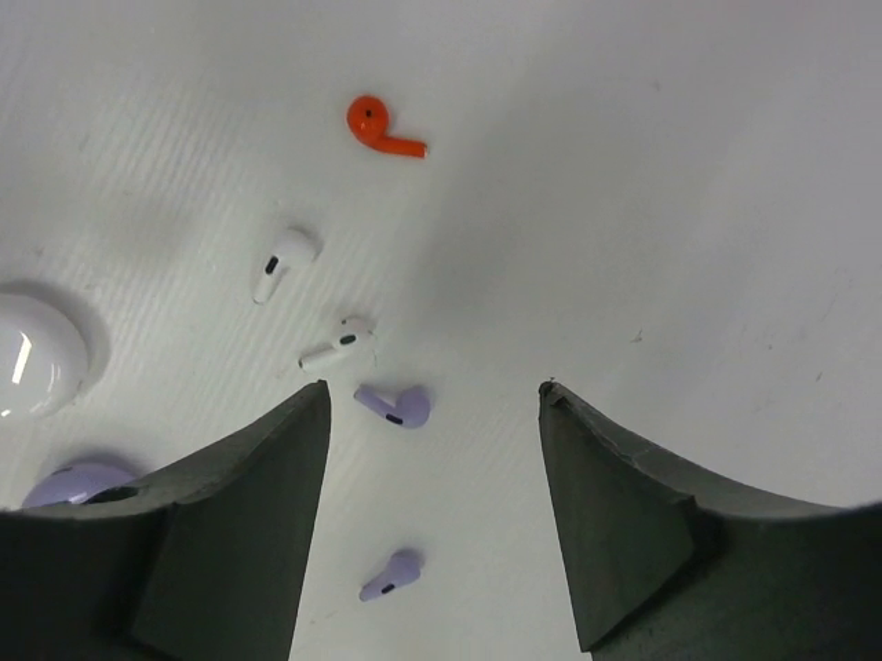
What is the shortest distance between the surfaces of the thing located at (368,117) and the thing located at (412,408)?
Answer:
3.8 inches
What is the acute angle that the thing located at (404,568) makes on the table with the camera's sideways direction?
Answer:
27°
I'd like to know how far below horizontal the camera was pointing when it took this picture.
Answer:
71°
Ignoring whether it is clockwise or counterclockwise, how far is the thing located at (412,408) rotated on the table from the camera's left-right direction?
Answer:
5°
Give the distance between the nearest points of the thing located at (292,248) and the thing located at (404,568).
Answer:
5.4 inches
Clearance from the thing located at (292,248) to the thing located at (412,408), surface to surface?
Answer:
2.1 inches
